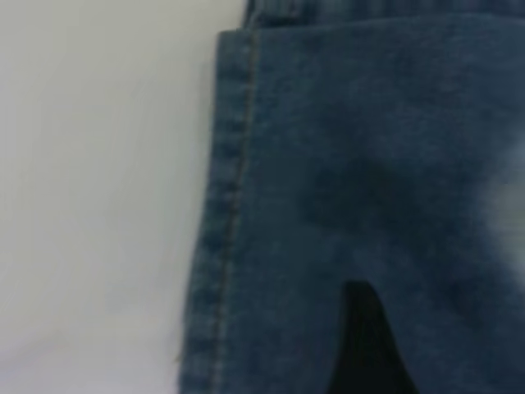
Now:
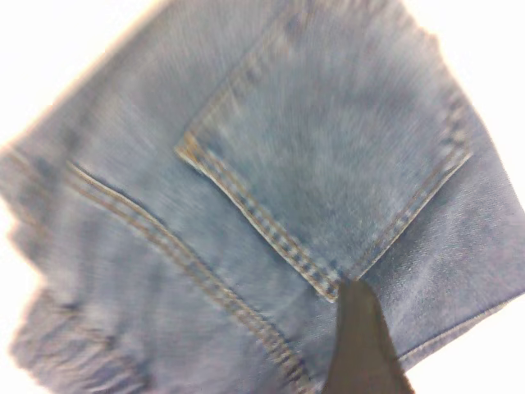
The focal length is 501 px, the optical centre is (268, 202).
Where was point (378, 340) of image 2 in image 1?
on the gripper
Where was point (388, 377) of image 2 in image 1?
on the gripper
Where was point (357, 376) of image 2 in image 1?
on the gripper
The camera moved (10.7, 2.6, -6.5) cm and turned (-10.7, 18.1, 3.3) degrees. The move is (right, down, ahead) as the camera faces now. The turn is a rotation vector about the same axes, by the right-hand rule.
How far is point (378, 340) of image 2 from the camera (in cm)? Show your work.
In image 1: it moves with the camera, so can't triangulate
Estimated depth ≈ 9.8 cm
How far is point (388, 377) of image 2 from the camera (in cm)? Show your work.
In image 1: it moves with the camera, so can't triangulate
Estimated depth ≈ 8.5 cm
